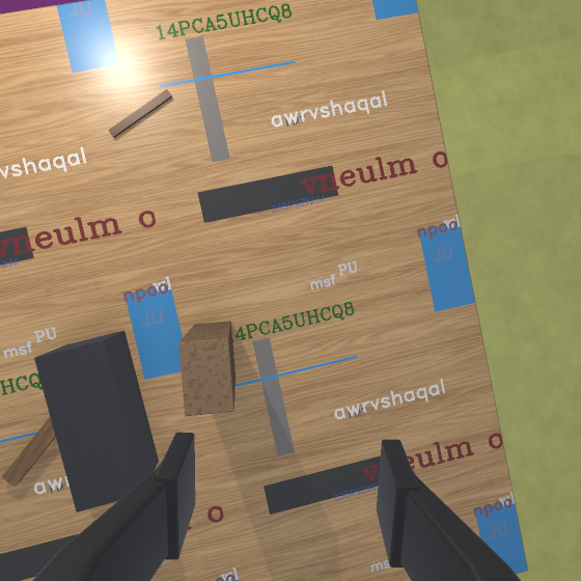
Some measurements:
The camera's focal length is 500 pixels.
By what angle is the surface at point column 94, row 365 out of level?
0°
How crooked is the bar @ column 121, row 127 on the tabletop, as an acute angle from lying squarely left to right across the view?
36°
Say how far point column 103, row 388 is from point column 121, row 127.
25.9 centimeters
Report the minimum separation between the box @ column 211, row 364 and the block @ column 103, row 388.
6.2 centimeters
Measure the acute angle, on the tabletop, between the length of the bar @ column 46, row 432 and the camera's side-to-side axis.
52°
